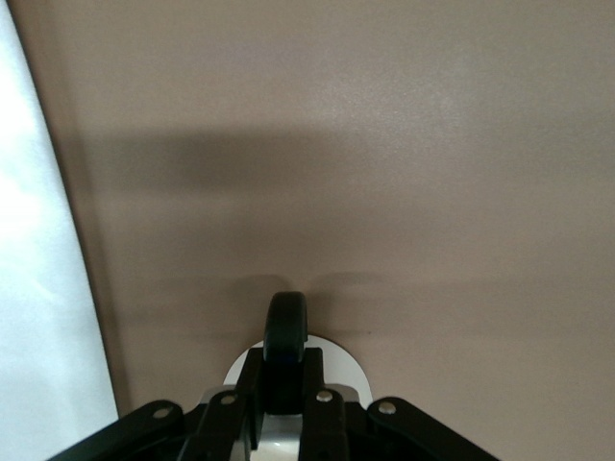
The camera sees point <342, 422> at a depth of 0.103 m.
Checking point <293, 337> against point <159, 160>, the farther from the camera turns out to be point <159, 160>.
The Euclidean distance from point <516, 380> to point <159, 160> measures 0.238 m.
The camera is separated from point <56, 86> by 0.185 m.
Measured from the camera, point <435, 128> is 0.186 m away.
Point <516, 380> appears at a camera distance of 0.219 m.
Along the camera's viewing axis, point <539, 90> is 0.180 m out.
